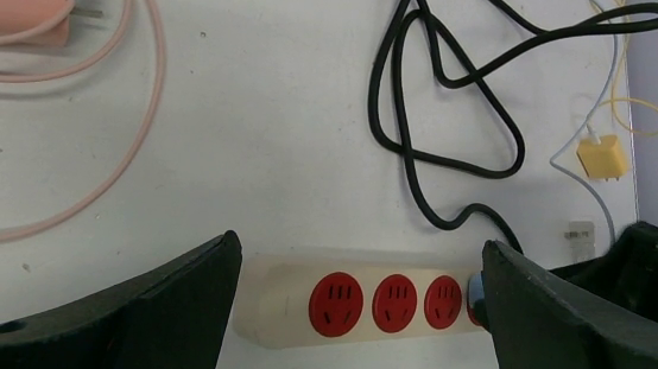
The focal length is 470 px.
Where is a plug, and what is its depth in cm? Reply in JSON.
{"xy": [602, 157], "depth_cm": 52.2}
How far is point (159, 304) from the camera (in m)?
0.096
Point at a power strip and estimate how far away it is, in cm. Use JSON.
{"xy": [297, 301], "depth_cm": 25.3}
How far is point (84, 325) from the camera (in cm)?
7.7
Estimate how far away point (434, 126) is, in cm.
37.6
